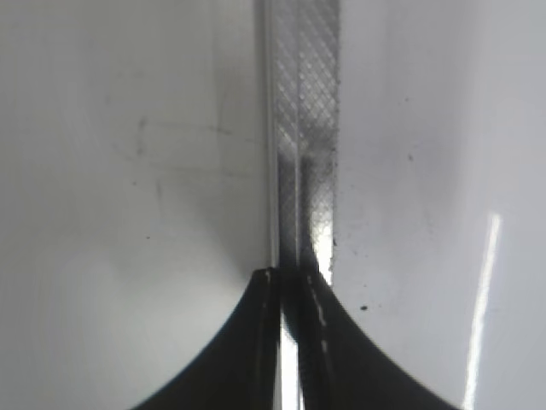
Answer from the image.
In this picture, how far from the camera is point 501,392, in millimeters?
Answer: Around 152 millimeters.
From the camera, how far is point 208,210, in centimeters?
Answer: Around 11.8 centimeters.
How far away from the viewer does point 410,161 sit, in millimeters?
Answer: That's 119 millimeters.
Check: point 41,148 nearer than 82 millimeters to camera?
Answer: no
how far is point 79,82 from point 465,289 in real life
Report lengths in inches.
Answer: I get 5.0 inches.
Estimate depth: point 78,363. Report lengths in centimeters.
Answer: It's about 12.8 centimeters away.
